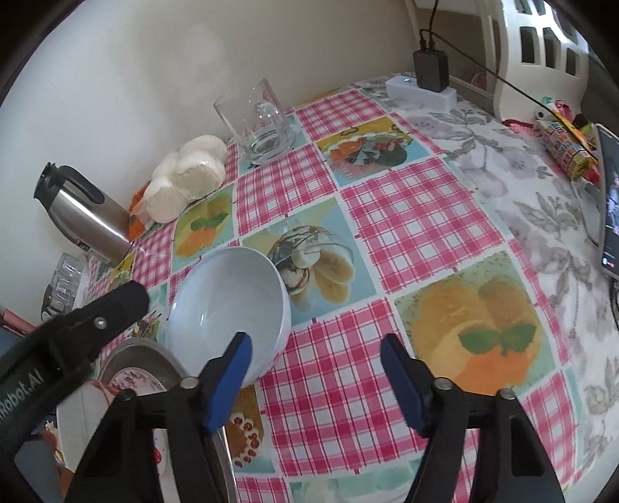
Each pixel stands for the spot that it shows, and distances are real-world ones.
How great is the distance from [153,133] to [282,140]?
342 mm

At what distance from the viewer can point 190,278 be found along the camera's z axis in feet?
0.63

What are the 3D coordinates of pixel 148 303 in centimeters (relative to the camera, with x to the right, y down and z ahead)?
(-8.2, 1.5, 9.7)

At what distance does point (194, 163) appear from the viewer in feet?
0.92

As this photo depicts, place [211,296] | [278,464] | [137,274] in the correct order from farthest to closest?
[137,274] > [211,296] > [278,464]

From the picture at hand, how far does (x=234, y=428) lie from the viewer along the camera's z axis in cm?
17.3

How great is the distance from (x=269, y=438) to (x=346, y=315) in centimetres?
12.4

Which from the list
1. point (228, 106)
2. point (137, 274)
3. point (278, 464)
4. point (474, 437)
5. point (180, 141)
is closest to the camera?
point (474, 437)

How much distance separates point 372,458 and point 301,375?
8.8 centimetres

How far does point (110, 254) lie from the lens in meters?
0.36

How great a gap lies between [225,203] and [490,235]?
1.038 feet

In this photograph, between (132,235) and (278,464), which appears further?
(132,235)

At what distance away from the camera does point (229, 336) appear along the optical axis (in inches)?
7.31

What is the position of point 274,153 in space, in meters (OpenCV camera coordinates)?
(-0.056, -0.173, 0.311)

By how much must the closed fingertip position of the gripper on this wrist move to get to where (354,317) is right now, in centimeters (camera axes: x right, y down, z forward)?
(3.1, -0.1, 5.4)

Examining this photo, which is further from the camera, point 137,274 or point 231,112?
point 137,274

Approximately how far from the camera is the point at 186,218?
1.077 feet

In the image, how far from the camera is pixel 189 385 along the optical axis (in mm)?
70

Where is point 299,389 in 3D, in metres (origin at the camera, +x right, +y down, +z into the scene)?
(-0.011, 0.092, 0.173)

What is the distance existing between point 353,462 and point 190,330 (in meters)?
0.17

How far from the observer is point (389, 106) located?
0.955 ft

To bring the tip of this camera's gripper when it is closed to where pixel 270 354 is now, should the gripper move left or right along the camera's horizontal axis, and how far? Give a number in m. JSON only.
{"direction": "left", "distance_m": 0.027}

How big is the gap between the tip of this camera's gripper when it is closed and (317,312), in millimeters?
67

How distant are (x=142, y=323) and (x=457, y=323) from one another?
0.37m

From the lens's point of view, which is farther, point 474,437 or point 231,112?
point 231,112

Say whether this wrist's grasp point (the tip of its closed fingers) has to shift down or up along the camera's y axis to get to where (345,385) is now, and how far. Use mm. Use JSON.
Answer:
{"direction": "down", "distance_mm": 48}

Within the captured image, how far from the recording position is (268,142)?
299 millimetres
